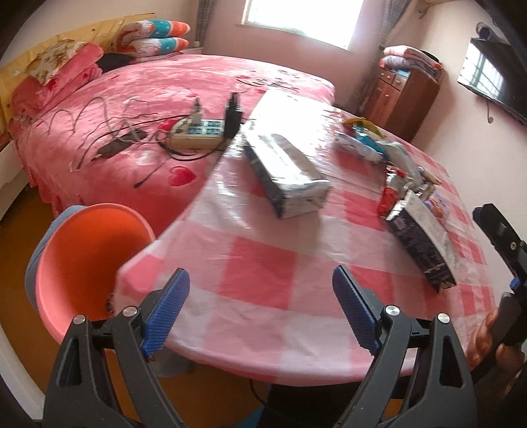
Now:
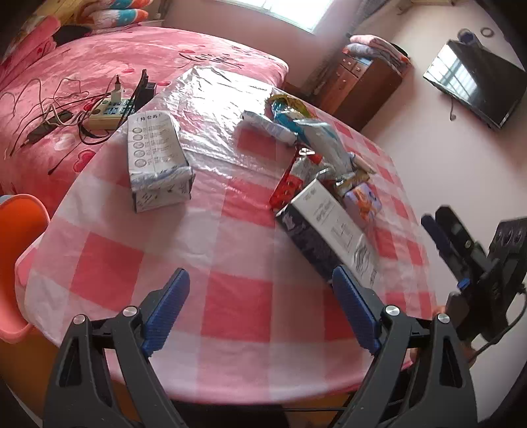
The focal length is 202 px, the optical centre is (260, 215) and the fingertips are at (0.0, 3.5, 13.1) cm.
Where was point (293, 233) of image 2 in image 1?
[402, 233]
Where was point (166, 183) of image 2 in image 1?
[310, 193]
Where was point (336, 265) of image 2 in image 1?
[433, 256]
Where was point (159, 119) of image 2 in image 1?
[275, 138]
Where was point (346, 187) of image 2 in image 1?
[424, 197]
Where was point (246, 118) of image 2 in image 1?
[340, 140]
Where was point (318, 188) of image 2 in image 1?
[414, 196]
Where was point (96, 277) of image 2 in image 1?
[250, 278]
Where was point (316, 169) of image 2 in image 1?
[402, 182]
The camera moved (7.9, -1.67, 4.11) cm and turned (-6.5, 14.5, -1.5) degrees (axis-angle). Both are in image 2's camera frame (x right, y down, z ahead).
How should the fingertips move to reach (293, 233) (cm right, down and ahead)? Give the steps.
In image 1: (402, 233)
Lens distortion: too large to triangulate
Depth: about 18.6 cm
Right of the camera = (x - centre x) * depth / focal length = (293 - 260) * 18.6 / 202 = 3.0 cm
Down from the camera = (y - centre y) * depth / focal length = (233 - 215) * 18.6 / 202 = 1.7 cm
From the fingertips = (right, down, depth) - fingertips = (3.0, 1.7, 18.6) - (0.0, 3.5, 13.1) = (3.0, -1.8, 5.5) cm
Would closing now pinch that exact spot? no
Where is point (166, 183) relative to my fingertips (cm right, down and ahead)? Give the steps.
In image 1: (310, 193)
Lens distortion: too large to triangulate
Depth: about 15.1 cm
Right of the camera: about -7.6 cm
Down from the camera: about -2.6 cm
From the fingertips = (right, down, depth) - fingertips = (-7.6, -2.6, 15.1) - (0.0, 3.5, 13.1) = (-7.6, -6.1, 2.0) cm
Would closing now pinch that exact spot? no
